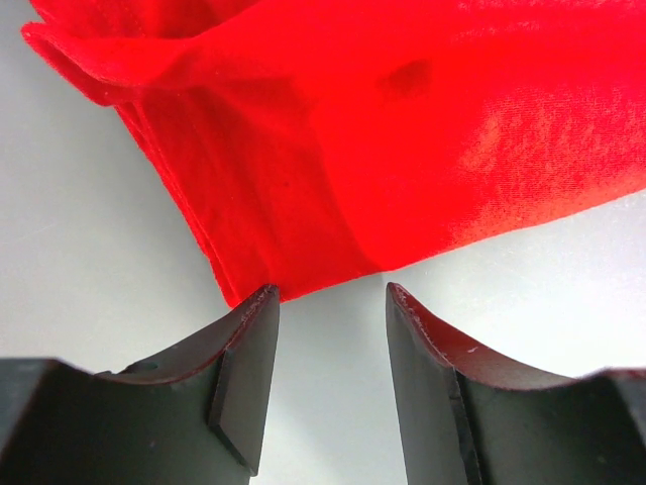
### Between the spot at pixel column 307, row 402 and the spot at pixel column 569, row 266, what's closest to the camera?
Going with the spot at pixel column 569, row 266.

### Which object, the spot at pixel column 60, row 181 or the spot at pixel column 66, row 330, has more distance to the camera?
The spot at pixel column 66, row 330 is further away.

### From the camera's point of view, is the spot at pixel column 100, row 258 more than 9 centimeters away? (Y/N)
Y

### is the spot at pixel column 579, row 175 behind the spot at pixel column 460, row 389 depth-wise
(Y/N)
Y

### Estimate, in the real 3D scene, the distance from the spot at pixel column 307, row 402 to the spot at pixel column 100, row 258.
11.6 centimeters

